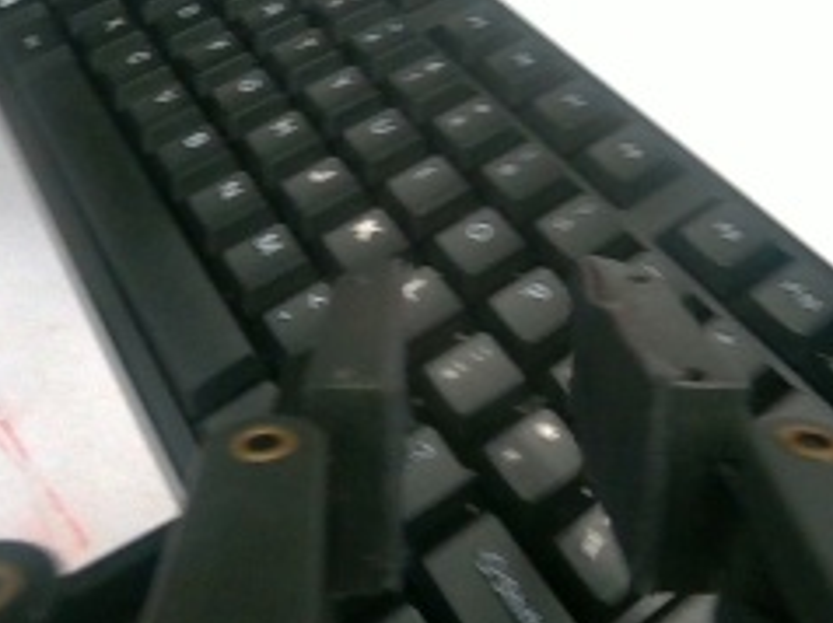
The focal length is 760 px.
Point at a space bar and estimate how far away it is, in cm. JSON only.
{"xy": [208, 362], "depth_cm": 14.7}
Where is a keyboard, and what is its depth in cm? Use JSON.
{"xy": [295, 113], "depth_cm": 18.1}
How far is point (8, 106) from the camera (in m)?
0.200
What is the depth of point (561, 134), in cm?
17.2
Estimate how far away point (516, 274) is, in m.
0.154
